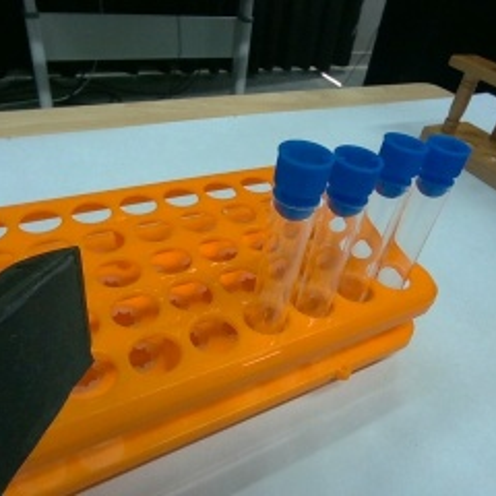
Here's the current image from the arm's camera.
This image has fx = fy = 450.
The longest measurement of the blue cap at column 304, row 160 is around 0.9 in.
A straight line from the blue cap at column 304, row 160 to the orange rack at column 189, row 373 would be 3.2 in long.
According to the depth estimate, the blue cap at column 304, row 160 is 5.1 in from the camera.
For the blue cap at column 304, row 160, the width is 0.5 in.
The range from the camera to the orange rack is 6.0 in.
